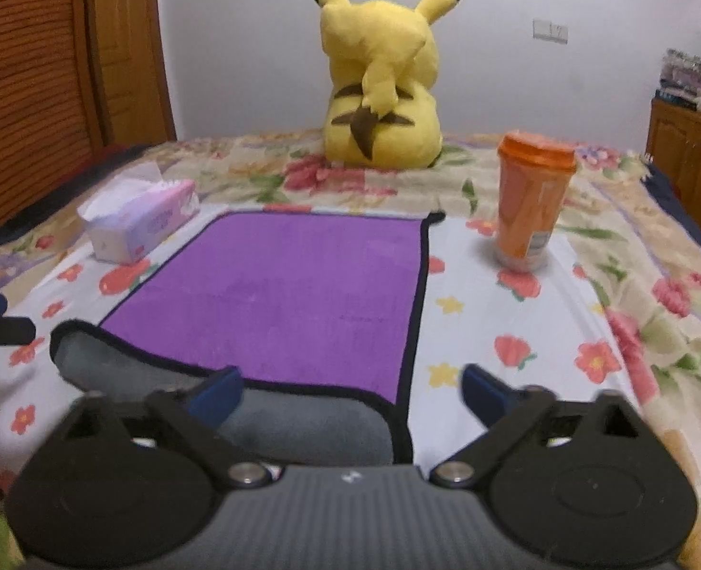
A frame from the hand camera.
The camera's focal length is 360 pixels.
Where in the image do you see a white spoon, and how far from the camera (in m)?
I don't see any white spoon in this image.

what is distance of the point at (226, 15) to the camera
About 1.295 m

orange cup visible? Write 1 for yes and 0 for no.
1

